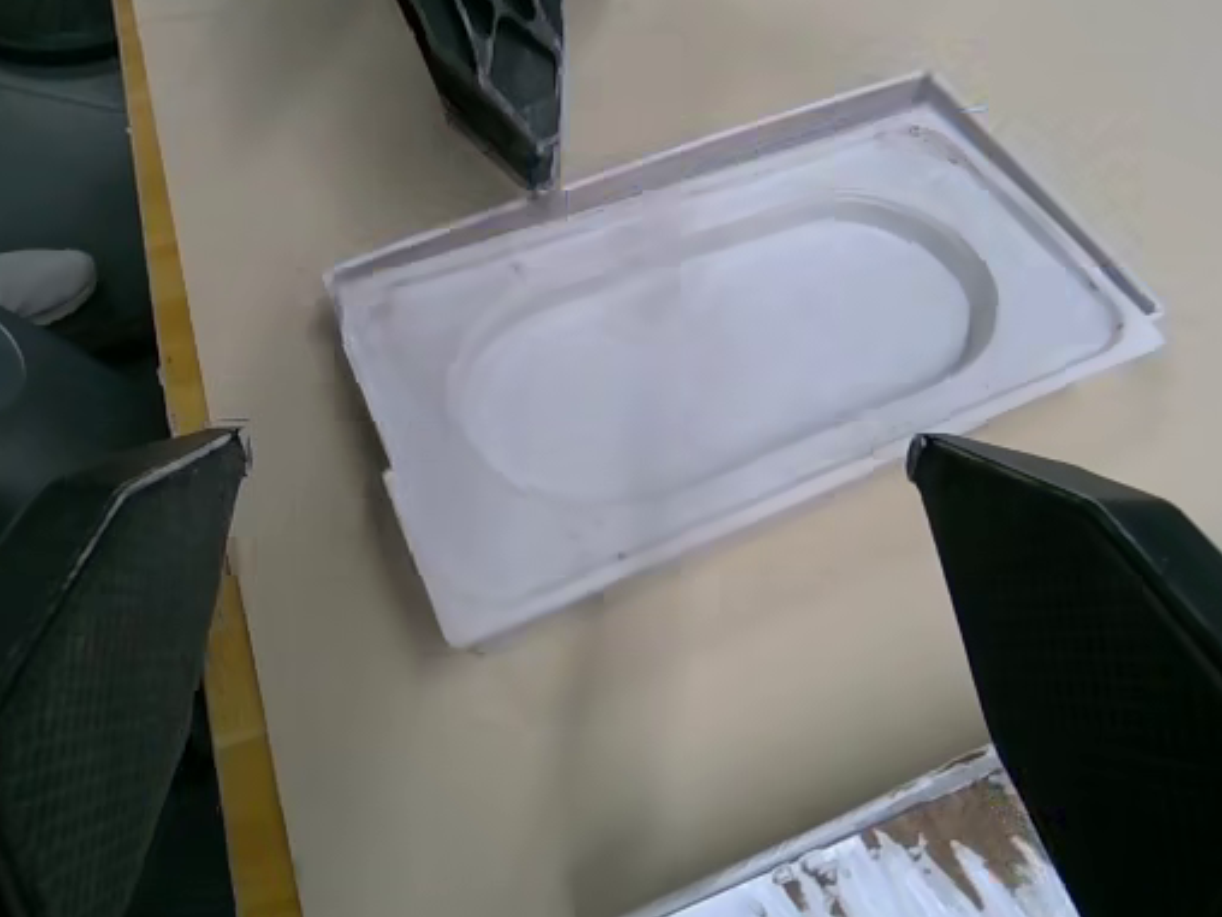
Query: What's the biggest dimension of the white tray at (614, 371)?
(1) 0.185 meters
(2) 0.057 meters
(3) 0.103 meters
(4) 0.334 meters
Result: (1) 0.185 meters
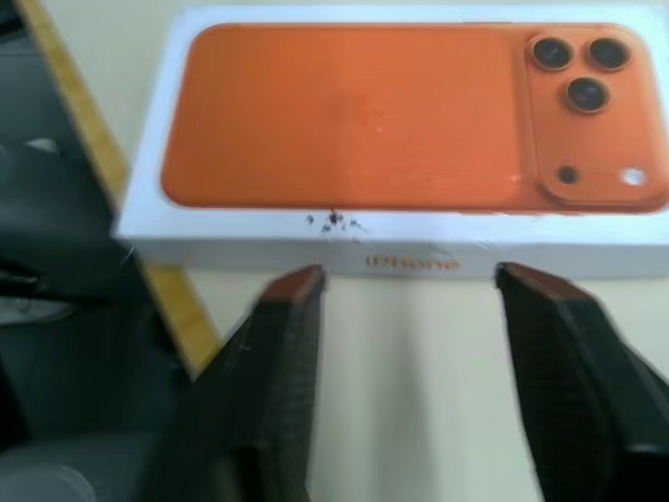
Query: What's the biggest dimension of the phone at (384, 117)?
(1) 0.296 meters
(2) 0.151 meters
(3) 0.077 meters
(4) 0.582 meters
Result: (2) 0.151 meters
